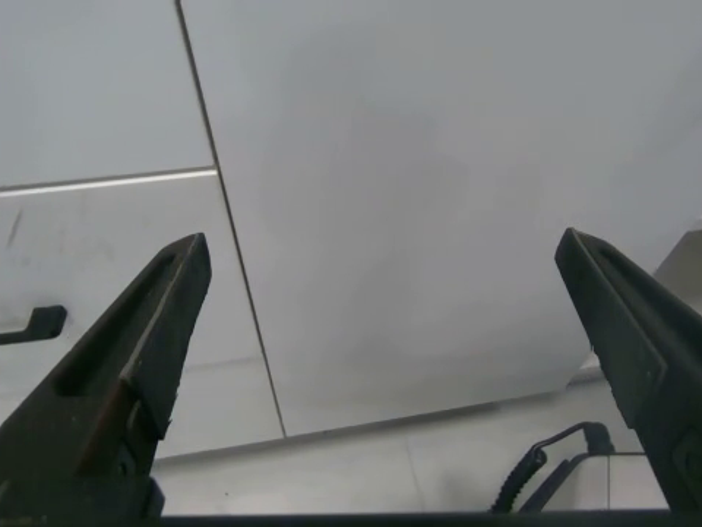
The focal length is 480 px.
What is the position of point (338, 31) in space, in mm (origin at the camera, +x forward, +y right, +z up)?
(232, -6, 111)

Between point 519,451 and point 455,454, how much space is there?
10.0 cm

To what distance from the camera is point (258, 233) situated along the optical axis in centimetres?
32.8

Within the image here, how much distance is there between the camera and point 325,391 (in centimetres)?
54.8

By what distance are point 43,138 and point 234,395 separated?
0.34 metres

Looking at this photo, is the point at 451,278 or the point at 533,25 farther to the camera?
the point at 451,278

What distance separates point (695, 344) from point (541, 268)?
0.37 meters

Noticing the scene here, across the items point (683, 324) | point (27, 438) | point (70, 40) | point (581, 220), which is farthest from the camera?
point (581, 220)

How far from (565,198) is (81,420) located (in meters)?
0.36

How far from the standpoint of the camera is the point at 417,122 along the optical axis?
0.927 ft

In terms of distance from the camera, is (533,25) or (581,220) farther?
(581,220)

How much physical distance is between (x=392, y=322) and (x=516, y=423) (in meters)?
0.42

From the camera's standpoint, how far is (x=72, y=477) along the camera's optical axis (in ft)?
0.21

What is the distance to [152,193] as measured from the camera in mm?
285

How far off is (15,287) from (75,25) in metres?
0.20

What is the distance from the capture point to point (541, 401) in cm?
78.1

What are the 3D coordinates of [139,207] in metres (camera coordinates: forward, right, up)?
(0.291, -0.127, 0.034)

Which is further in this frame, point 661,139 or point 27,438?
point 661,139

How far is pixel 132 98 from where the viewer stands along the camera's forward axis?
239mm

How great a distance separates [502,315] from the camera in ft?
1.62

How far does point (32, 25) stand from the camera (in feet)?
0.68

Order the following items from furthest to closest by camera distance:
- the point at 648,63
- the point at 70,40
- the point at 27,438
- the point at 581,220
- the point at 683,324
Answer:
the point at 581,220
the point at 648,63
the point at 70,40
the point at 683,324
the point at 27,438

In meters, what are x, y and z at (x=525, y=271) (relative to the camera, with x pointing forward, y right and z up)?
(0.437, 0.158, -0.008)
